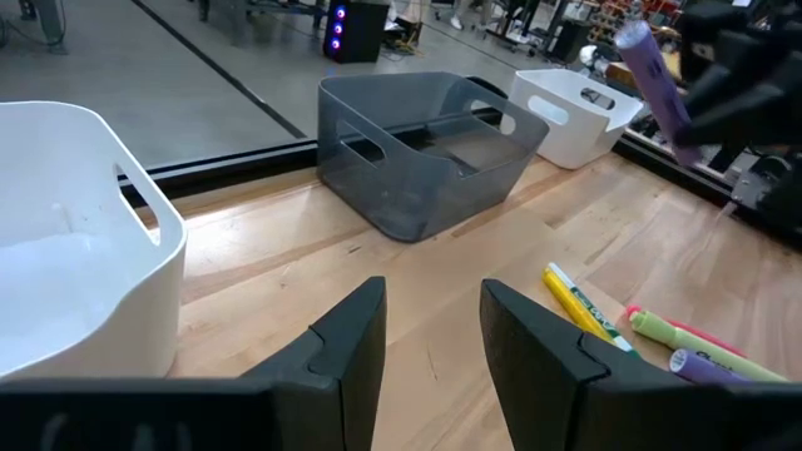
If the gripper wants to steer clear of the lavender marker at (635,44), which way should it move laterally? left
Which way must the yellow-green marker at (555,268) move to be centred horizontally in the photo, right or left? left
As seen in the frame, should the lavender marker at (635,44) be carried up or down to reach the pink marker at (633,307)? down
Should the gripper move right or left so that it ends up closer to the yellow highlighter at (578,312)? right
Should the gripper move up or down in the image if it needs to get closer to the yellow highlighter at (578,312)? down
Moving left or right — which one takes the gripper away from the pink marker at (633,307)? left
